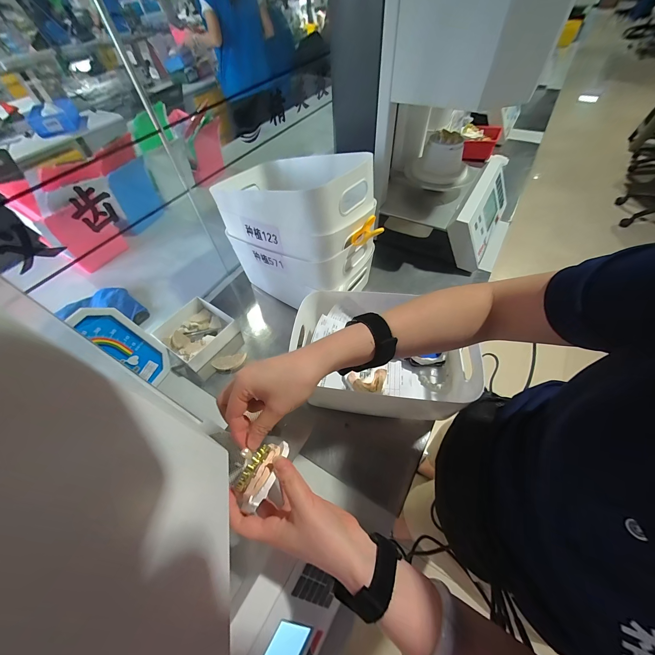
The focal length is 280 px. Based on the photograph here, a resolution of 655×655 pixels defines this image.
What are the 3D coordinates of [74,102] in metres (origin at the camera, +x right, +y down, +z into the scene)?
(-1.677, -1.492, 1.835)

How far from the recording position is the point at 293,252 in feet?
1.652

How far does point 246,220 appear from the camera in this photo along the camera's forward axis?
1.738ft

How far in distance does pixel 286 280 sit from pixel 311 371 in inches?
13.59

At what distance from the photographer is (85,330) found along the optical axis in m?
0.485

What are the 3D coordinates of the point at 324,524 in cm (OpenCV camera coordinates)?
(-0.3, 18.0, 25.3)

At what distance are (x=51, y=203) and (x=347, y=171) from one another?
66.4 cm

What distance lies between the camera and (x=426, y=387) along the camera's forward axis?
528 millimetres

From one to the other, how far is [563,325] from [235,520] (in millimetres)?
356

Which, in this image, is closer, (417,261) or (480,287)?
(480,287)

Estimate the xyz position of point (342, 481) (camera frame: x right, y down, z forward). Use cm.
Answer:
(2.5, 25.1, 45.1)

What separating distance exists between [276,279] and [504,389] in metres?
0.507

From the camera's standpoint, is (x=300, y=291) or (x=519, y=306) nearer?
(x=519, y=306)

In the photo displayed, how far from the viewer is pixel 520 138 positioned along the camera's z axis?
1.084 m

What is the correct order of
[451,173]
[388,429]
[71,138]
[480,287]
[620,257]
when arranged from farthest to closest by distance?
[71,138]
[451,173]
[388,429]
[480,287]
[620,257]

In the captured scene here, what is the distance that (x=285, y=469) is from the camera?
269mm

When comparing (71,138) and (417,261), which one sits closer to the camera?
(417,261)

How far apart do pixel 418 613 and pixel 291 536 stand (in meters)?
0.120

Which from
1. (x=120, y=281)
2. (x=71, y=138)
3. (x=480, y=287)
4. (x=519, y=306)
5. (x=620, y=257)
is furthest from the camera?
(x=71, y=138)

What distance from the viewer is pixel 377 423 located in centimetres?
50.2

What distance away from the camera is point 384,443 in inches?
19.00

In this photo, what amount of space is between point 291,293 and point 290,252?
0.115 metres

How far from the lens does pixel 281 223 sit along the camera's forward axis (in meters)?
0.477
